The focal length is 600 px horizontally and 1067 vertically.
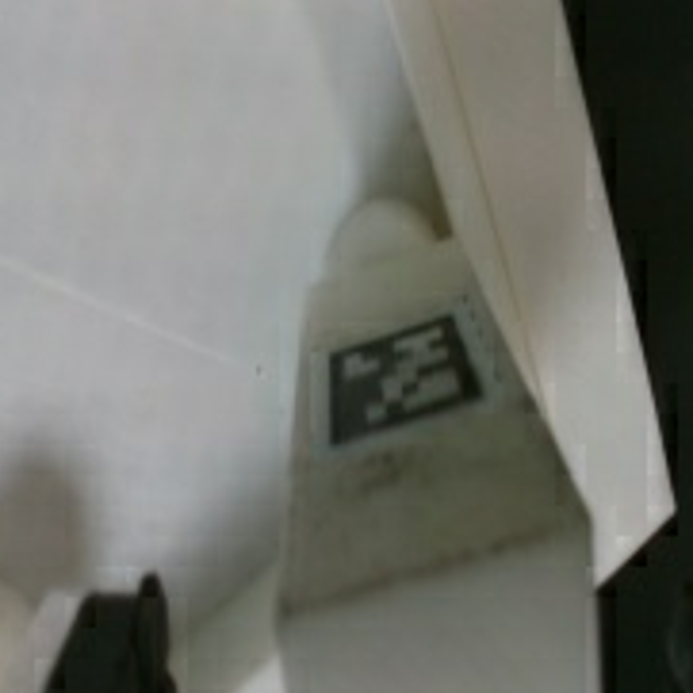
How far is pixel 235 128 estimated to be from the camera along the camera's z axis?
0.447 feet

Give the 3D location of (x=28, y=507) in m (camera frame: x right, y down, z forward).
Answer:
(-0.077, 0.022, 0.152)

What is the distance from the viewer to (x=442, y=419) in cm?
7.6

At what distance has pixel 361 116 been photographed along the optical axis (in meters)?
0.14

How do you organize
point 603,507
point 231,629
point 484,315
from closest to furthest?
1. point 484,315
2. point 603,507
3. point 231,629

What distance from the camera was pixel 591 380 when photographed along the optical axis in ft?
0.40

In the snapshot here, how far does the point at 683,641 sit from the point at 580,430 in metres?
0.05

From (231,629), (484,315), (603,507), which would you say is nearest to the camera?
(484,315)

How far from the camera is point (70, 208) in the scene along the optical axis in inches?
5.47

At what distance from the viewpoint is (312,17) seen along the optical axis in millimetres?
132

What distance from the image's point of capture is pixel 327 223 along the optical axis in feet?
0.46

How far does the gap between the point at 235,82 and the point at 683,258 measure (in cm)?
11.1

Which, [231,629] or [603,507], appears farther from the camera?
[231,629]

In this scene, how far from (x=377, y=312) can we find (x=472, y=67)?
0.03m

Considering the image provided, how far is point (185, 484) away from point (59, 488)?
0.098ft

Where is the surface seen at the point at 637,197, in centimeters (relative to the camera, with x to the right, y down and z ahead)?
(7.1, -2.0, 14.4)

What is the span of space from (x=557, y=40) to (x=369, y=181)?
46 mm

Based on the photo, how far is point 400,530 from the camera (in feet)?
0.21

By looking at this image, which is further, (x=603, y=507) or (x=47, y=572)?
(x=47, y=572)

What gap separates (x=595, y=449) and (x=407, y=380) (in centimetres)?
6.0

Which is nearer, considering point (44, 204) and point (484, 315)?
point (484, 315)

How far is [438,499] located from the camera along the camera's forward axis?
65 mm

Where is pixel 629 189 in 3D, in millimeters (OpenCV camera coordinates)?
(69, -21, 143)
